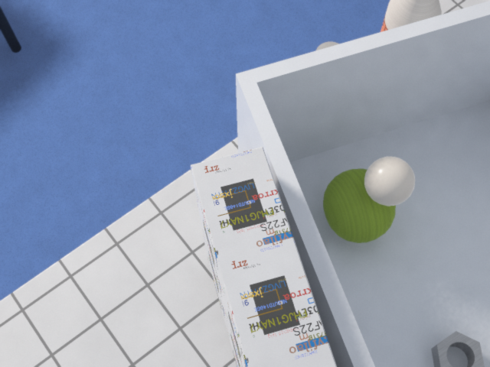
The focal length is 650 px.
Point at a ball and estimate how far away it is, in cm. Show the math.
Pixel: (390, 180)
Opposite edges: (364, 181), (414, 181)
Apparent span = 414 − 364 = 50 px
Physical span ≈ 4.2 cm
Depth = focal length × physical span ÷ apparent span = 650 × 4.2 ÷ 50 = 54.6 cm
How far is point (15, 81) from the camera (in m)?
1.75
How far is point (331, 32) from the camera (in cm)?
181.8
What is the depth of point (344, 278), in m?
0.63
